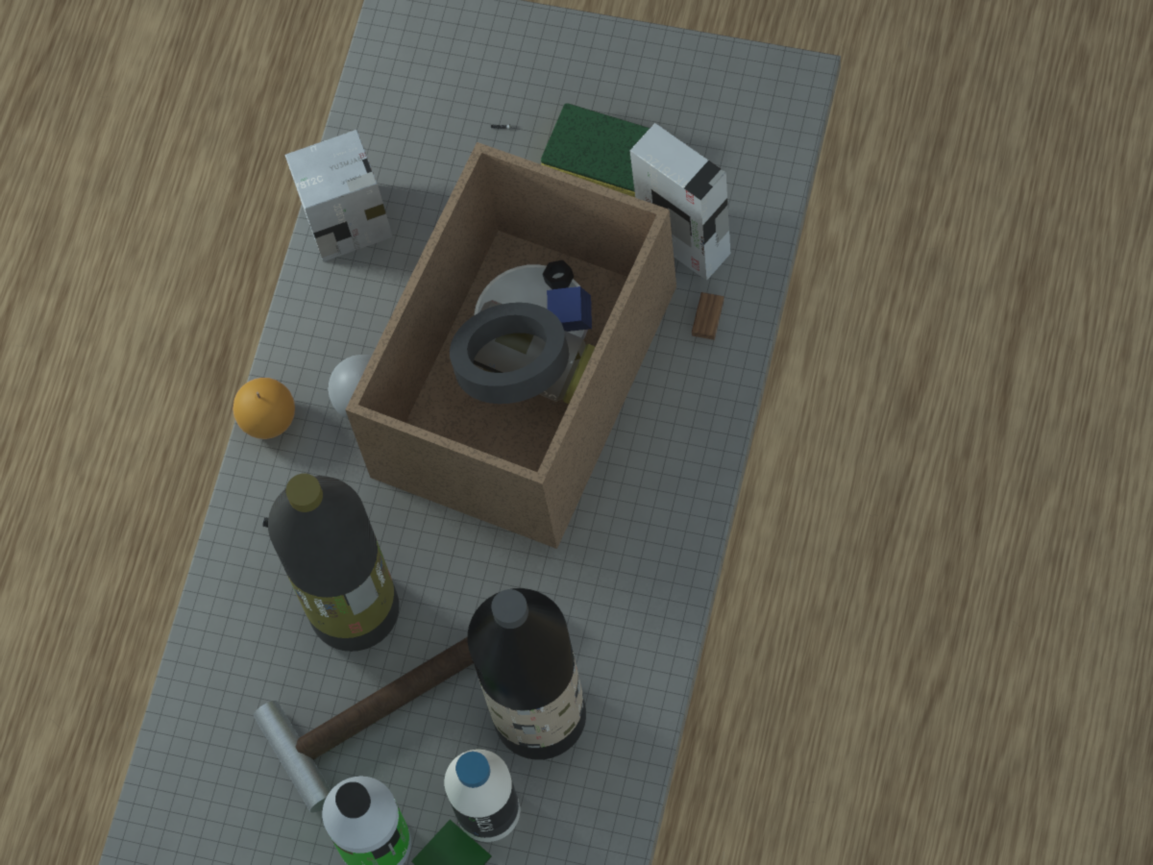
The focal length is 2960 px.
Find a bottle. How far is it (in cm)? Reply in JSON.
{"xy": [482, 795], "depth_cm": 264.7}
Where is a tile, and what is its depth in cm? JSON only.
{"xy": [452, 849], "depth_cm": 274.7}
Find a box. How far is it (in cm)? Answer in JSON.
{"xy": [685, 197], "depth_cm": 281.6}
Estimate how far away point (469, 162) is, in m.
2.834
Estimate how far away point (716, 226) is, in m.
2.877
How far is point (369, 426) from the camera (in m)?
2.758
